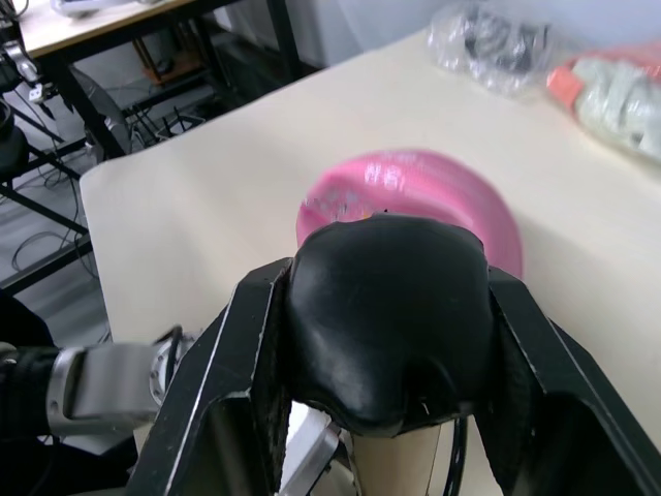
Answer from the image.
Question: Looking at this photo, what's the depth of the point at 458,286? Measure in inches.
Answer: 2.7 inches

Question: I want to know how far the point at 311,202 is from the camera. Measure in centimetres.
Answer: 33.3 centimetres

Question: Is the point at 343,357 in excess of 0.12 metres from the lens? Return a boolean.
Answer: false

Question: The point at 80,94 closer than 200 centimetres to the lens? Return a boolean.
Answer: true

